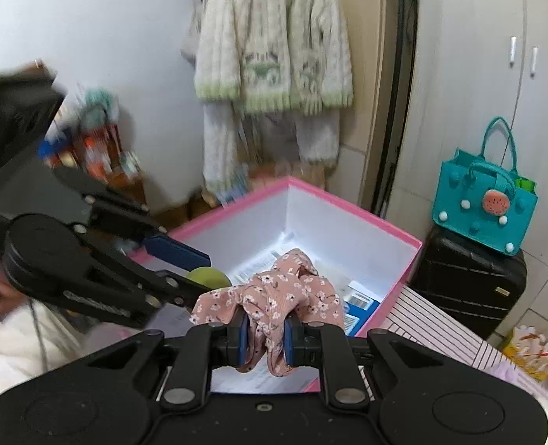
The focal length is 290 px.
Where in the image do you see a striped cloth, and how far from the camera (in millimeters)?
(443,333), 320 millimeters

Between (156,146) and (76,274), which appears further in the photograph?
(156,146)

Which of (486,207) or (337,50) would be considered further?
(337,50)

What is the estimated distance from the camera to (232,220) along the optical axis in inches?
13.87

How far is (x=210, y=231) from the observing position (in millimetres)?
330

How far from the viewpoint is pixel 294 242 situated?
0.45 m

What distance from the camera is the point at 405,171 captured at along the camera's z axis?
3.078 ft

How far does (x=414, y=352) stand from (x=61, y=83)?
141.0 cm

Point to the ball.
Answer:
(208, 277)

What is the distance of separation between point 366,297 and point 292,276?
24.1cm

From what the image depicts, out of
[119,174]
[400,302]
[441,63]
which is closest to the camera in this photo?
[400,302]

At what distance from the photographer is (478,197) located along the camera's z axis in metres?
0.64

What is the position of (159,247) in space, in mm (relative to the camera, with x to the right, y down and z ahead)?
(-85, 17, 203)

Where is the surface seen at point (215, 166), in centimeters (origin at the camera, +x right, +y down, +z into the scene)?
(-20.1, -19.5, 97.7)

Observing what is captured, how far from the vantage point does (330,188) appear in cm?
136.4

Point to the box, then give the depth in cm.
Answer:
[346,209], 35.7 cm

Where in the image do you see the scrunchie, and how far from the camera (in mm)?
(280, 294), 131 mm

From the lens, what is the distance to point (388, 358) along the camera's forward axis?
0.07 metres

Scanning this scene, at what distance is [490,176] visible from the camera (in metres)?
0.60

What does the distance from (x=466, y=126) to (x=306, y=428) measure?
3.177 ft

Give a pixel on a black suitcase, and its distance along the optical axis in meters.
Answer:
(466, 282), 0.693 meters

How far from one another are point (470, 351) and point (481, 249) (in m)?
0.52
